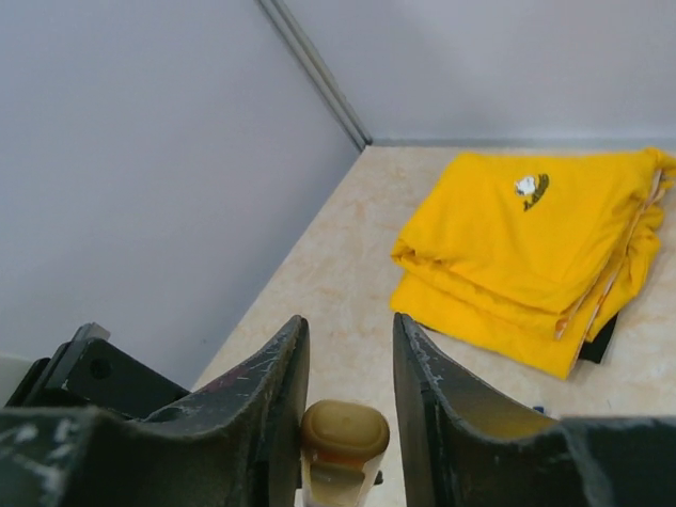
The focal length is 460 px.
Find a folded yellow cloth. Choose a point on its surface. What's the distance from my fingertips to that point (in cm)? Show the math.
Where the fingertips would meet: pixel (352, 323), depth ≈ 14.9 cm
Folded yellow cloth: pixel (541, 246), depth ≈ 53.3 cm
Ahead = object depth − fingertip depth = 53.3 − 14.9 = 38.4 cm
Right of the fingertips ≈ 20.9 cm
Down from the fingertips ≈ -3.6 cm
Distance = √(ahead² + right² + down²) = √(38.4² + 20.9² + (-3.6)²) = 43.9 cm
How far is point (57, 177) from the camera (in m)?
0.630
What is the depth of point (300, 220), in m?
0.926
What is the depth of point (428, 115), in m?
0.827
